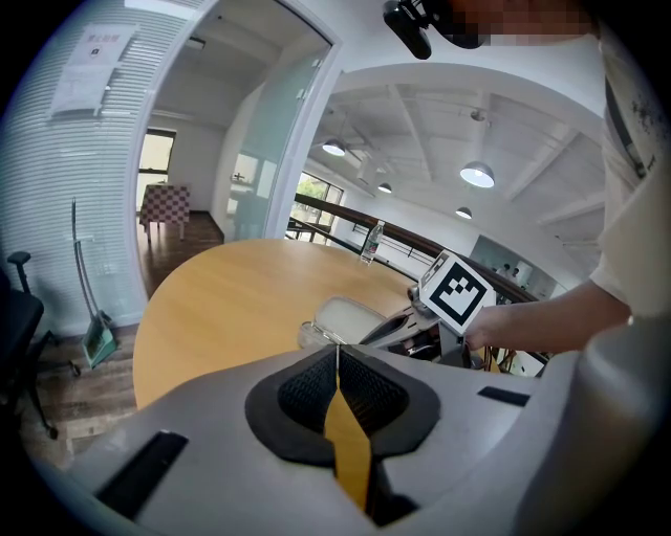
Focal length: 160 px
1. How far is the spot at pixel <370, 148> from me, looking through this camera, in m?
3.978 m.
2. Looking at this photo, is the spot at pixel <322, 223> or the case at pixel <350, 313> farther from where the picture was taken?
The spot at pixel <322, 223>.
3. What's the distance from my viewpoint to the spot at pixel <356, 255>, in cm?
89.0 cm.
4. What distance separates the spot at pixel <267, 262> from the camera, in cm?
47.0 cm.
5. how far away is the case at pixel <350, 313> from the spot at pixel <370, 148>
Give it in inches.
205.7 in.
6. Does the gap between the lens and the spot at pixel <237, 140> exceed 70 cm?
Yes.
